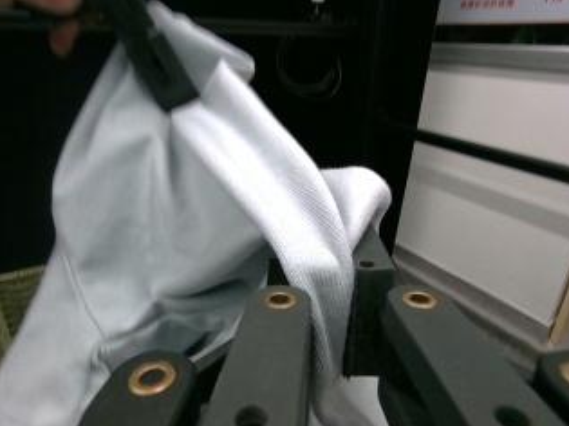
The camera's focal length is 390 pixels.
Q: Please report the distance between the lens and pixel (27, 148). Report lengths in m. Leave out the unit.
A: 1.007
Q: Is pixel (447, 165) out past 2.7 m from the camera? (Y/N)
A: N
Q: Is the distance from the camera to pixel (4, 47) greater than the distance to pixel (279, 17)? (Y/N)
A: N
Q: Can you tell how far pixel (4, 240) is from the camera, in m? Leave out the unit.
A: 1.050
